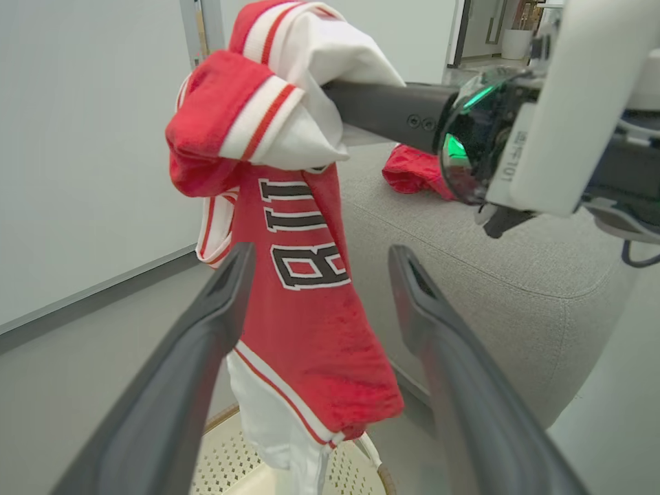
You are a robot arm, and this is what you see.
What depth does the camera see the spot at x=645, y=287 at? Answer in millimetres. Digits only.
Answer:
888
Is the distance from the camera to the spot at x=12, y=378 smaller than the distance from the camera to the spot at x=68, y=328? True or false?
Answer:
true
So how far is the spot at x=653, y=299 from the spot at x=68, y=328? Answer in millimetres. Digits only.
Answer:
1402
In this picture, how far from the camera is the spot at x=653, y=299? Answer in millimetres. Digits only.
Answer:
858
How far back from the lens is the spot at x=118, y=188? Answer in millimetres. Digits only.
Answer:
667
does the spot at x=487, y=19 exceed 7000 millimeters in distance from the camera
True or false?
Answer:
false
